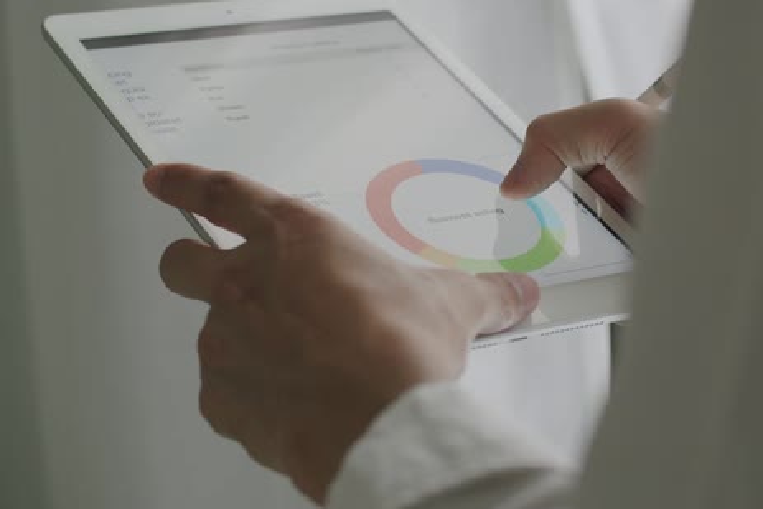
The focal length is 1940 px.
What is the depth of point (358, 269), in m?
0.576
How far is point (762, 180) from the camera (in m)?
0.452
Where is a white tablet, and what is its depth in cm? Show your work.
Location: (351, 137)
Edges: (50, 18), (628, 266)
Size in the image = √((628 - 50)² + (266 - 18)²) = 629 px
Physical size ≈ 25.0 cm
Distance from the camera = focal length · physical size / size in the image = 1940 · 25.0 / 629 = 77.1 cm
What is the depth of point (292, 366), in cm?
56.7
